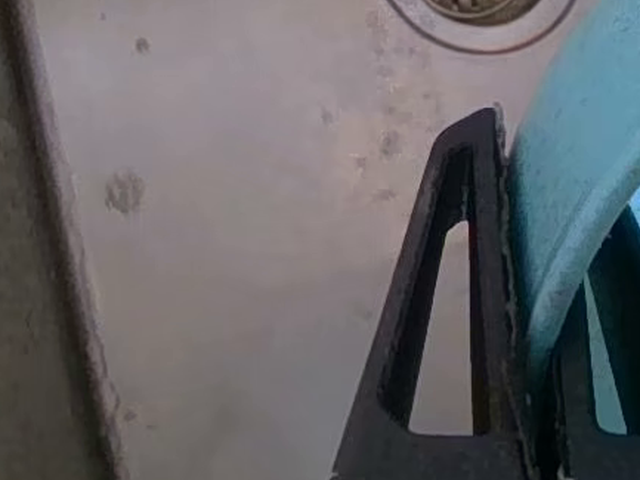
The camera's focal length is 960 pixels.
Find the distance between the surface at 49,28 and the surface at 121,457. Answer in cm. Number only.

19.6

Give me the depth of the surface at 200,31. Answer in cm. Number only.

46.1

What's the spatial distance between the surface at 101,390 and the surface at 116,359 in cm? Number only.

1.4

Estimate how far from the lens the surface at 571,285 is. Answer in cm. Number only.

8.8

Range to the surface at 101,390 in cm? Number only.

43.3

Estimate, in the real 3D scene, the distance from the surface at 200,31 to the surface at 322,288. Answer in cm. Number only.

13.5

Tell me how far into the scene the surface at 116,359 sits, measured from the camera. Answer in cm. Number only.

43.5

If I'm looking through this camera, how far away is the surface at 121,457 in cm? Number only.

43.2

